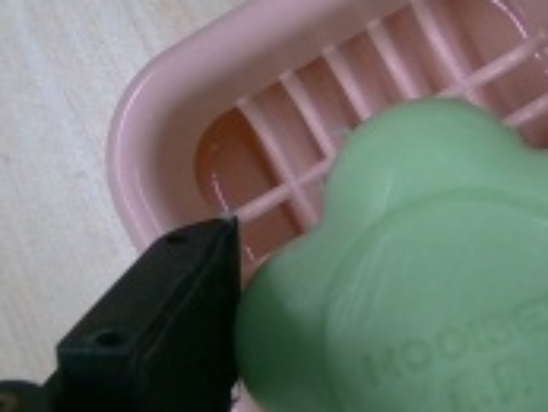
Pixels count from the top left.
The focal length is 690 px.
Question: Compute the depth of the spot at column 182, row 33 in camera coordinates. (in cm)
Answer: 14.9 cm

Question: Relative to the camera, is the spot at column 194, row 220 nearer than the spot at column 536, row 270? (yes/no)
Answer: No

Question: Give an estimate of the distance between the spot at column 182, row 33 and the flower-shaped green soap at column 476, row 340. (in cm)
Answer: 9.5 cm

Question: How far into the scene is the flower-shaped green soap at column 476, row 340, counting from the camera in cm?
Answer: 8.3 cm

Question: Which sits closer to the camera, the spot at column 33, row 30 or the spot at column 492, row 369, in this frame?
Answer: The spot at column 492, row 369

